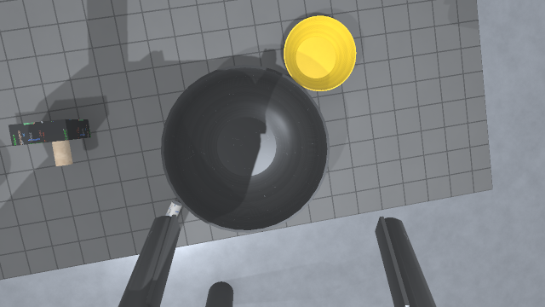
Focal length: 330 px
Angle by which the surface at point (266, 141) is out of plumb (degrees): 90 deg
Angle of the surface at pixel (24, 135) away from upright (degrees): 90 deg
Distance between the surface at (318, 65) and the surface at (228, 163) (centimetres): 17.5cm
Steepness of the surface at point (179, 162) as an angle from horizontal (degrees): 57 deg
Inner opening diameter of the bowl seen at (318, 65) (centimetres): 8.8cm
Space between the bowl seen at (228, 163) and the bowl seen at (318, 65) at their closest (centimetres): 1.3cm
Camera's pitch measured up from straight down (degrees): 7 deg
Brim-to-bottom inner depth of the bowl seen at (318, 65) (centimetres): 2.5cm
